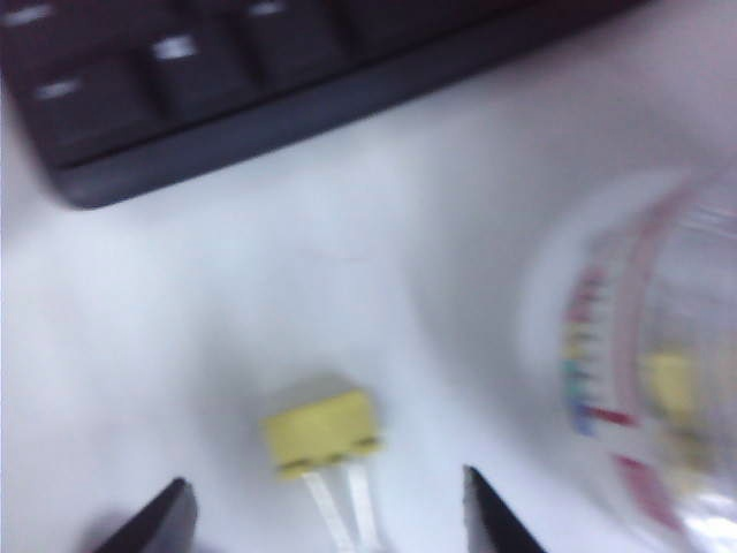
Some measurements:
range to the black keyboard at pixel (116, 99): 4.8 in
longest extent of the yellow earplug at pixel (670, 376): 0.5 in
